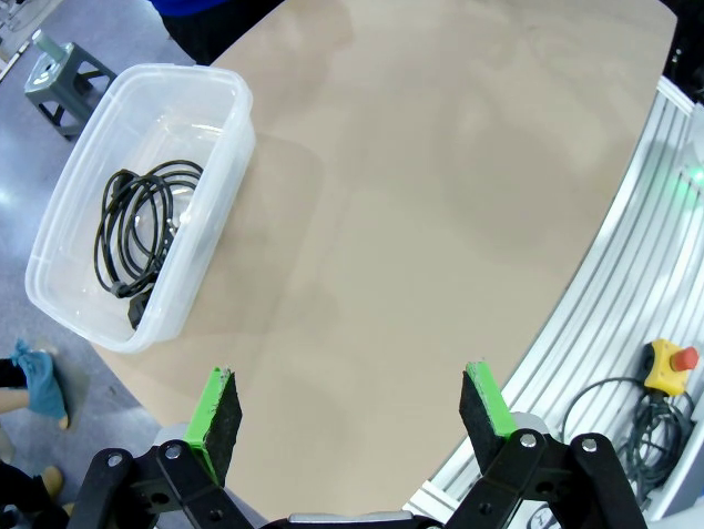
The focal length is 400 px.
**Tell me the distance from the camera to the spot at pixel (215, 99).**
approximately 45.7 centimeters

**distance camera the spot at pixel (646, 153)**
approximately 63.0 centimeters

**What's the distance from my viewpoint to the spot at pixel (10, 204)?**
approximately 160.5 centimeters

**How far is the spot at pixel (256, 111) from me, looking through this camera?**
approximately 52.7 centimeters

